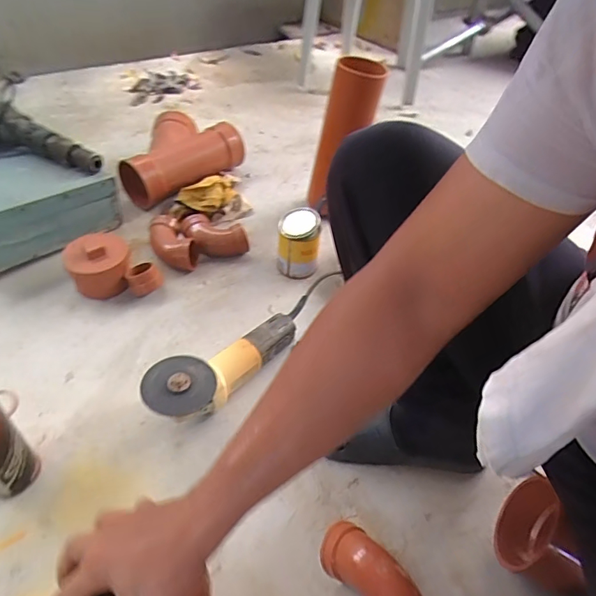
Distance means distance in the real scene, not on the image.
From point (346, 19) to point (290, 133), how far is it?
42.1 centimetres

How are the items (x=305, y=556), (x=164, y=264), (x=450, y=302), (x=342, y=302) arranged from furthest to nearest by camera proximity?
(x=164, y=264), (x=305, y=556), (x=342, y=302), (x=450, y=302)

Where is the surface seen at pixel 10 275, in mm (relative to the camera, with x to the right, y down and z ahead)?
(-529, -41, 841)

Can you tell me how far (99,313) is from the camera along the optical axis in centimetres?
81.3

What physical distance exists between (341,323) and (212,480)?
15.6 centimetres

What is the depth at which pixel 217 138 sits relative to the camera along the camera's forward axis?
103.2cm

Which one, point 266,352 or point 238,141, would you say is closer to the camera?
point 266,352

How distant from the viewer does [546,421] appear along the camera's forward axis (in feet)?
0.81

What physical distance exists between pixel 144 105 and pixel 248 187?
0.48 m

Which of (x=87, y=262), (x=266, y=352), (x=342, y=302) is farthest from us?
(x=87, y=262)

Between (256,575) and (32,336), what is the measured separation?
525 millimetres

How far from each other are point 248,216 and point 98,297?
1.165 feet

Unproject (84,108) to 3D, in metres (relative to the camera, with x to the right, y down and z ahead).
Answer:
(-0.612, -0.543, 1.310)

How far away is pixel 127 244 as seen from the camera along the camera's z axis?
896 mm

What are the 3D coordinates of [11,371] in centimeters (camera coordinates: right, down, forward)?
(-44.8, 11.5, 71.3)

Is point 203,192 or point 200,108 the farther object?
point 200,108

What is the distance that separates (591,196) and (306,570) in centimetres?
51.1

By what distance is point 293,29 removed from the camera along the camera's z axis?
149.7 cm

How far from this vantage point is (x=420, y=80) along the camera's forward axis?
1363mm

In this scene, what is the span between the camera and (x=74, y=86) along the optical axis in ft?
4.36

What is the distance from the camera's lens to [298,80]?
1376 millimetres

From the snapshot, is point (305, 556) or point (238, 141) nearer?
point (305, 556)

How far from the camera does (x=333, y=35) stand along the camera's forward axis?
1485 mm
